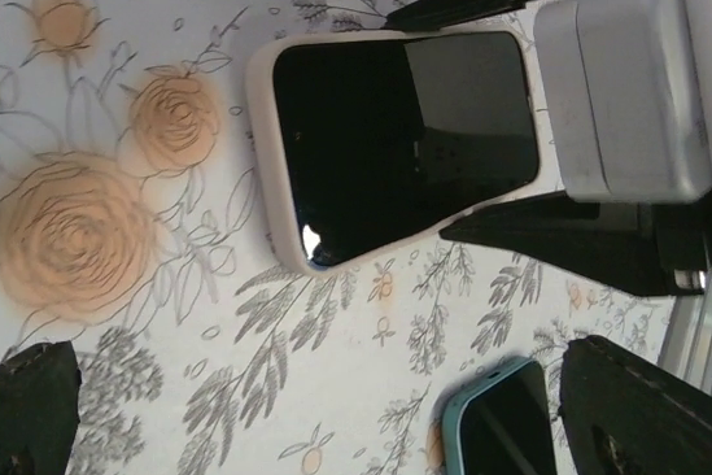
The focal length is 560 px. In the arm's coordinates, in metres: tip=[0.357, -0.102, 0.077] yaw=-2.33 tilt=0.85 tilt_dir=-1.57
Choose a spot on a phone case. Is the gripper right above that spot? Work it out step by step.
Phone case: pixel (267, 164)
Going straight down, the gripper lands at: (150, 321)
Offset right in the picture ≈ 0.033 m
Offset up in the picture ≈ 0.044 m
Picture right, in the arm's axes = (cos(yaw), sin(yaw)) = (cos(-2.33), sin(-2.33)) = (-0.688, -0.725)
Picture up, in the arm's axes = (-sin(yaw), cos(yaw)) = (0.725, -0.688)
Move = offset right × picture right + offset up × picture up = 0.033 × (-0.688, -0.725) + 0.044 × (0.725, -0.688) = (0.009, -0.054) m
New position = tip + move = (0.357, -0.102) + (0.009, -0.054) = (0.366, -0.156) m
Distance to move = √(0.009² + (-0.054)²) = 0.055 m
Lined up (within 0.02 m)? 0.055 ≥ 0.02, so no
